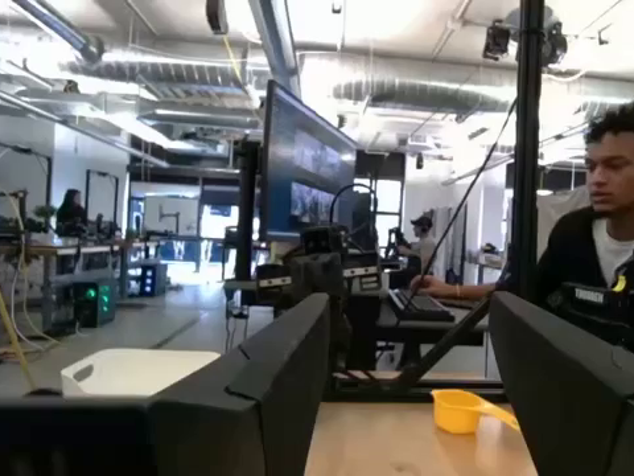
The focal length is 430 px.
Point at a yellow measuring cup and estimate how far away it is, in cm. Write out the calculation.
Pixel: (461, 407)
Opposite edges: (476, 396), (476, 430)
Size in the image = 430 - 396 = 34 px
True size: about 5.1 cm
Depth = focal length * true size / size in the image = 430 * 5.1 / 34 = 64.5 cm
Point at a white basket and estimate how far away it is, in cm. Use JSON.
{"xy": [120, 372], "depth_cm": 69.0}
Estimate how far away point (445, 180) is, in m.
5.43
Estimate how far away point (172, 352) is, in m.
0.72
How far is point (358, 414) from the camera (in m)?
0.70
